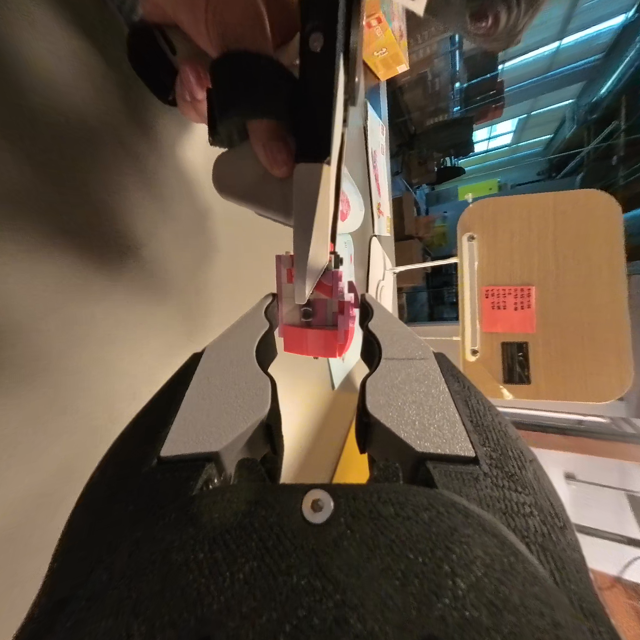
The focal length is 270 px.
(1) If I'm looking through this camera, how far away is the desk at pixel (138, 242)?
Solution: 0.149 m.
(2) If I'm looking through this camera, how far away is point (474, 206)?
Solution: 0.467 m.
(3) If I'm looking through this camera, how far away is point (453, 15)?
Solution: 0.130 m.
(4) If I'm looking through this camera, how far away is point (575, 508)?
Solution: 3.851 m.
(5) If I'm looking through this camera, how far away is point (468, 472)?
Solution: 0.059 m.
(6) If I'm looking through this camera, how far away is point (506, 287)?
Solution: 0.452 m.
